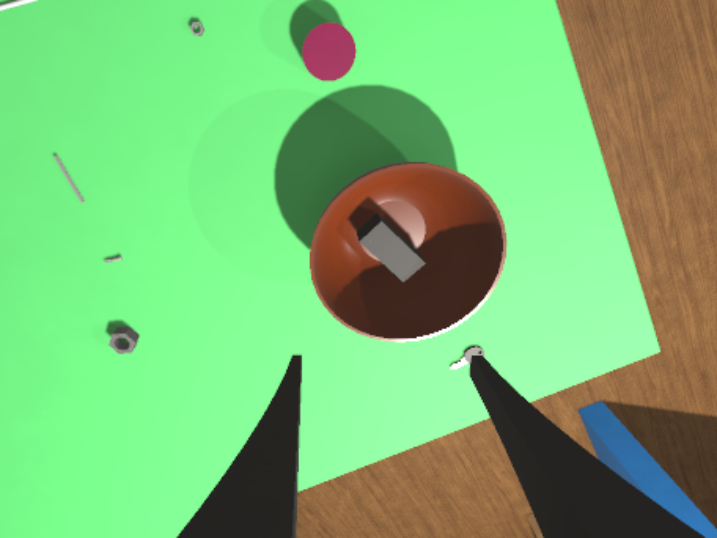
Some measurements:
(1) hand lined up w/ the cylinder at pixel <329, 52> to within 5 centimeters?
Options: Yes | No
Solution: No
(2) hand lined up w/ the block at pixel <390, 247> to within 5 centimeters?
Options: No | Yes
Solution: No
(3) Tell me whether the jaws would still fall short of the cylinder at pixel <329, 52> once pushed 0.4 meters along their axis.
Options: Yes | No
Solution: No
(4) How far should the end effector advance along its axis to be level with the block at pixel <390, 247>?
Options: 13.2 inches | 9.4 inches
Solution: 9.4 inches
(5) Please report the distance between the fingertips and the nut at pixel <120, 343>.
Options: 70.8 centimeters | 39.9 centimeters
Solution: 39.9 centimeters
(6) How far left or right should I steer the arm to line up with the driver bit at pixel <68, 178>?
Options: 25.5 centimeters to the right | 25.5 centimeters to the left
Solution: 25.5 centimeters to the left
